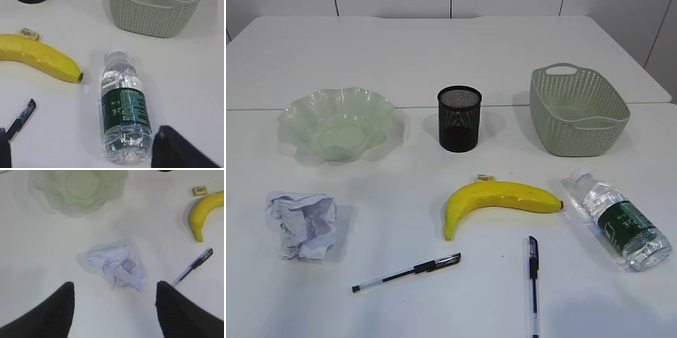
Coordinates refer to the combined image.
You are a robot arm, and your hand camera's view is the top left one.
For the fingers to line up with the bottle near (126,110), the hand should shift 6.2 cm right.
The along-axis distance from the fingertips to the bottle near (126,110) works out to 23.6 cm.
